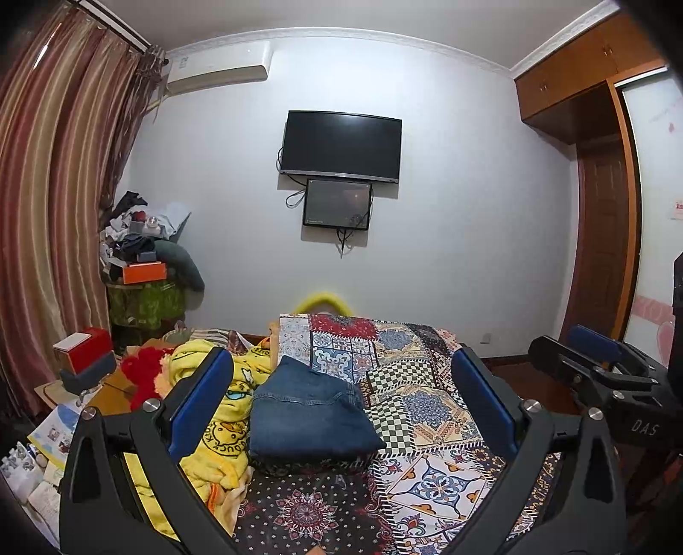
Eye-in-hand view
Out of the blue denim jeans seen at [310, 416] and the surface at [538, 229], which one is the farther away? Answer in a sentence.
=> Measured from the camera, the farther of the blue denim jeans seen at [310, 416] and the surface at [538, 229] is the surface at [538, 229].
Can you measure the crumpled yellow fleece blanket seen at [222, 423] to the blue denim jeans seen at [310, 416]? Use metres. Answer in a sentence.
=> Measured in 3D, the distance from the crumpled yellow fleece blanket seen at [222, 423] to the blue denim jeans seen at [310, 416] is 0.190 m.
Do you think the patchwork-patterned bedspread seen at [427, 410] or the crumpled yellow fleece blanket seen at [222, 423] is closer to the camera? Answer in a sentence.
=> Of the patchwork-patterned bedspread seen at [427, 410] and the crumpled yellow fleece blanket seen at [222, 423], the one in front from the camera's view is the crumpled yellow fleece blanket.
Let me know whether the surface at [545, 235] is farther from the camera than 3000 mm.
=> No
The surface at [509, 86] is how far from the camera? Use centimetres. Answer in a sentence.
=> The distance from the camera to the surface at [509, 86] is 140.9 cm.
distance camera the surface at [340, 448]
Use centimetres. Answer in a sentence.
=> Seen from the camera, the surface at [340, 448] lies at a depth of 36.8 cm.
